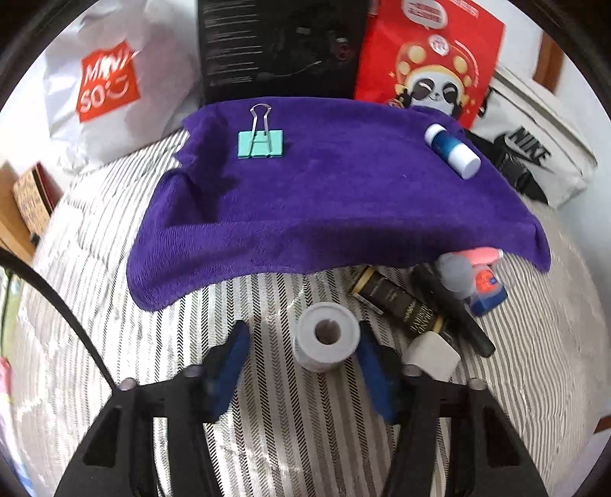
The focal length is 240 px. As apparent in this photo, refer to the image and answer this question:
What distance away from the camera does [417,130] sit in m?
0.249

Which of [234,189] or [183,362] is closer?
[183,362]

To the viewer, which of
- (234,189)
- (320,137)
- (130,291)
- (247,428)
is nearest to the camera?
(247,428)

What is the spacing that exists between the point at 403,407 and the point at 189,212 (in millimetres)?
147

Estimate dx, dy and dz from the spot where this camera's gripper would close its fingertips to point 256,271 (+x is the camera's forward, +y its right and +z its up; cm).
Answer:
(0.8, -2.7, 3.1)

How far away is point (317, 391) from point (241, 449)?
0.173 feet

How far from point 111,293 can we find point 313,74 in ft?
1.075

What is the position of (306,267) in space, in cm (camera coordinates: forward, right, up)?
(13.9, 0.3, -0.1)

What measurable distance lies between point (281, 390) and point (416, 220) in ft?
0.402

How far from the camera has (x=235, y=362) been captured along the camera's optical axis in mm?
92

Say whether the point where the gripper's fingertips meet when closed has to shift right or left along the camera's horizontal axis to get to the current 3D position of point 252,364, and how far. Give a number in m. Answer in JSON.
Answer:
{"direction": "left", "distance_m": 0.026}

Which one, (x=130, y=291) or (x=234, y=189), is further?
(x=234, y=189)

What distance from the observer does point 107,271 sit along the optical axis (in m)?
0.137

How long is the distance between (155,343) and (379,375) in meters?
0.124

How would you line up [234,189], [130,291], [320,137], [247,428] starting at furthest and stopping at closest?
[320,137] > [234,189] > [130,291] > [247,428]

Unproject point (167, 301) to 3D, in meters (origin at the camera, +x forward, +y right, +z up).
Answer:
(0.129, -0.085, -0.022)

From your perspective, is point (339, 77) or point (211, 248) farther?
point (339, 77)

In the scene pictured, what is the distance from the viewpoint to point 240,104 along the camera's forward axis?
21.5cm

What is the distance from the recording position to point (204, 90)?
0.224 metres

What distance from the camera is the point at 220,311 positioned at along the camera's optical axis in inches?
5.13

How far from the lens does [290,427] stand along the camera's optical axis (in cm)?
9.9

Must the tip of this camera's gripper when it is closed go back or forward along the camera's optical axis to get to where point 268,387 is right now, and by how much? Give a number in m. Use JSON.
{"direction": "back", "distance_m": 0.020}

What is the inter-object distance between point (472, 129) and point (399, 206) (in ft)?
1.059

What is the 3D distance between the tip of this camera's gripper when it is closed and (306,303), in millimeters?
14

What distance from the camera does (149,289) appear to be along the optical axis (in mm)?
123

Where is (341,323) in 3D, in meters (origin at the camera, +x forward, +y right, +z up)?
(0.102, 0.018, -0.026)

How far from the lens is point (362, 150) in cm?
22.1
